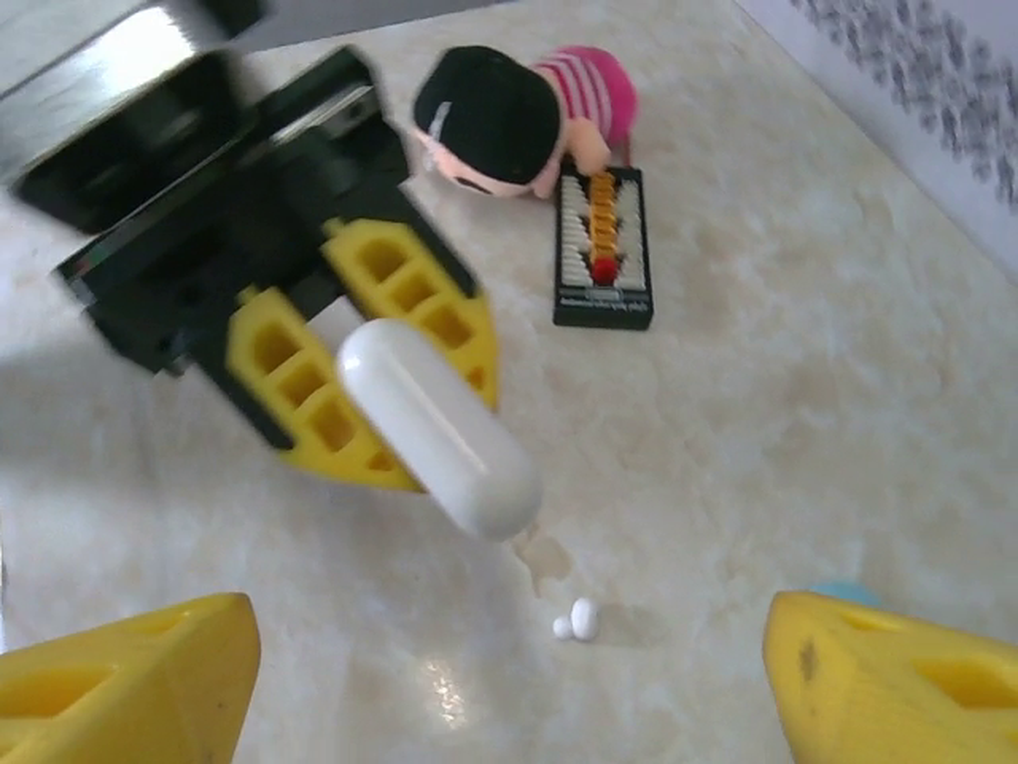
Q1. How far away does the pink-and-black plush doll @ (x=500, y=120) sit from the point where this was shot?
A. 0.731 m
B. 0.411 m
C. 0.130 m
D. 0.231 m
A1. B

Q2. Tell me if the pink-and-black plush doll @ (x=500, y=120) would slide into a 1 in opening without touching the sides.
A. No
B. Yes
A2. A

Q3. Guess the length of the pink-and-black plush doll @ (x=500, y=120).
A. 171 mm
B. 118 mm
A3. A

